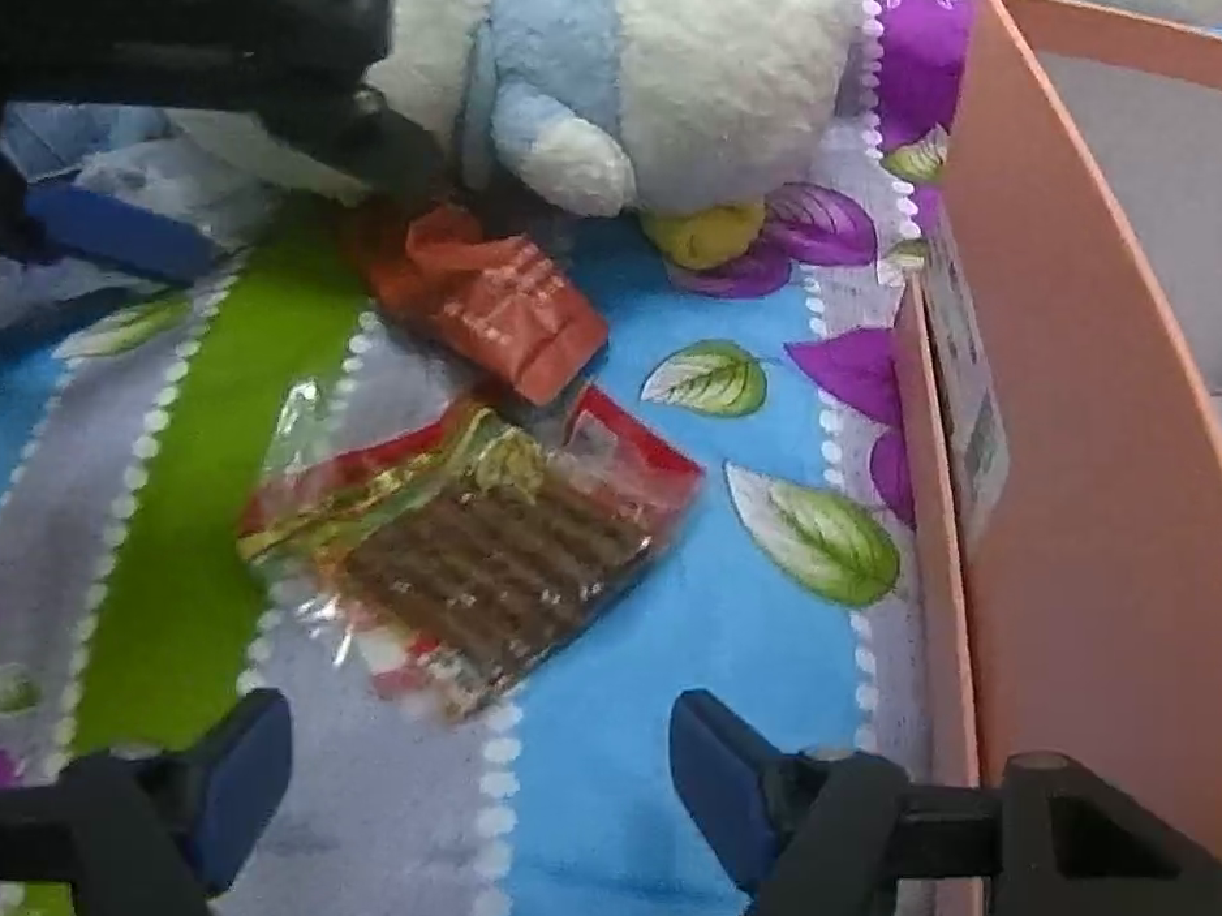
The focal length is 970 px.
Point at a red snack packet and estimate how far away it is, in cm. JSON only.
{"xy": [498, 304], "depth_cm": 25.8}
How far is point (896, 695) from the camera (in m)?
0.199
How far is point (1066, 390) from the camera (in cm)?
13.4
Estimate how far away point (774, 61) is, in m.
0.239
